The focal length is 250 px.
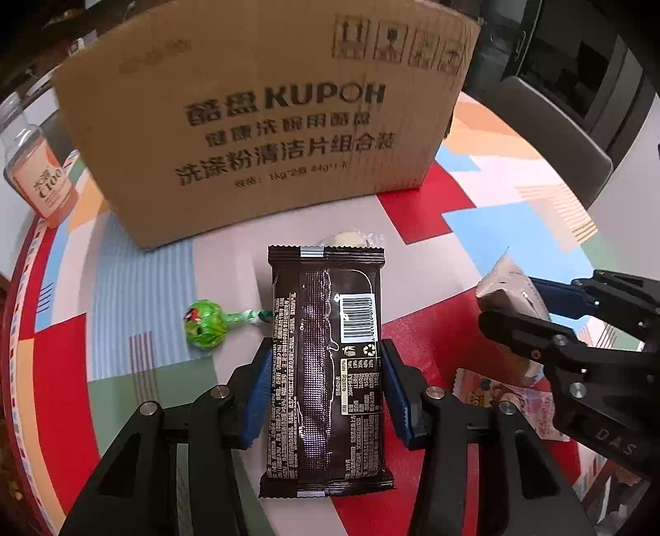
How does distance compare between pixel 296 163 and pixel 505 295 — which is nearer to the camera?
pixel 505 295

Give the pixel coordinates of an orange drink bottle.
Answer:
(37, 173)

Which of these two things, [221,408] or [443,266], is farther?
[443,266]

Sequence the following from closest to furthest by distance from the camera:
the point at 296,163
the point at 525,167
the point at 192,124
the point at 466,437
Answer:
the point at 466,437
the point at 192,124
the point at 296,163
the point at 525,167

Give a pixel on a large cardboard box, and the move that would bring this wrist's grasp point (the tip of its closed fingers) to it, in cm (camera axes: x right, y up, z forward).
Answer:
[268,124], offset (-2.9, 11.4, -2.1)

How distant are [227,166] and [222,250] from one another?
0.059 m

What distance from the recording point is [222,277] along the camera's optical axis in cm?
15.2

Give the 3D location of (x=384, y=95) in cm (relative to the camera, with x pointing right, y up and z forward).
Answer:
(3.1, 10.2, 11.0)

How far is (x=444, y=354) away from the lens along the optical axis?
13.7cm

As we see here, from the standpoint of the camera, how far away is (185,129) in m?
0.093

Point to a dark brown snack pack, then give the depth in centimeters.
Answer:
(326, 330), 11.4 centimeters

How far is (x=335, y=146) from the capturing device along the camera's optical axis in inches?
5.37

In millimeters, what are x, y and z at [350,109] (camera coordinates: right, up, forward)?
(12, 93, 114)

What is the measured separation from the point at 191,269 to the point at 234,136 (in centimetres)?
9.2

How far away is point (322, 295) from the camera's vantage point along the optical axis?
0.397 feet

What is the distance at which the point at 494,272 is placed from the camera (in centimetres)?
10.9

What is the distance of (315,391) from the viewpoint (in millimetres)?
102

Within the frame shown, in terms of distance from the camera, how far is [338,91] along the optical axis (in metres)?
0.103

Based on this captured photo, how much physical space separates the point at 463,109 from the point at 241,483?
571 millimetres

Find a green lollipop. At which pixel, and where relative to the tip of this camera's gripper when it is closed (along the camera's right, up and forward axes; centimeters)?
(205, 325), offset (-6.0, 1.3, -1.5)

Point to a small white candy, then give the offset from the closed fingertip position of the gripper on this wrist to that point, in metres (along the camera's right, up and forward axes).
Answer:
(349, 239), offset (0.014, 0.060, 0.027)

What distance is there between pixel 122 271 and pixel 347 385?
7.08 inches
